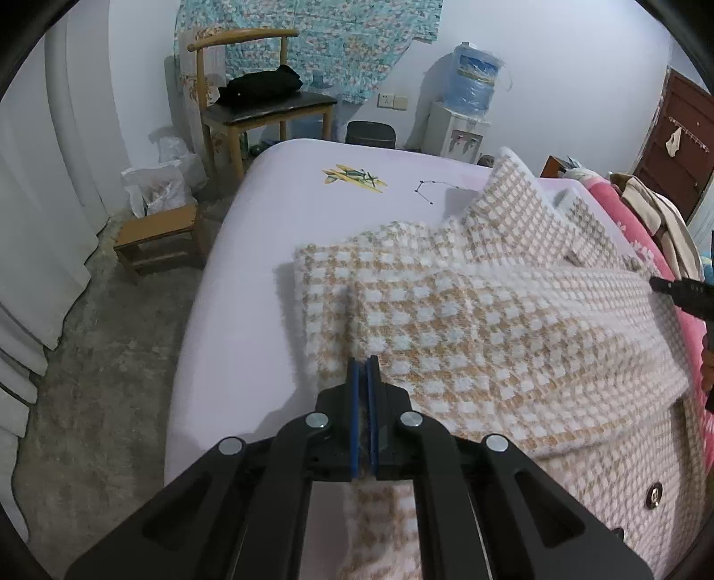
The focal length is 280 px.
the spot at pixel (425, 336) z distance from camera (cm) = 13.8
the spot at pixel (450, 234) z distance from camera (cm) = 20.7
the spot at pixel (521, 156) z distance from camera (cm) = 135.1
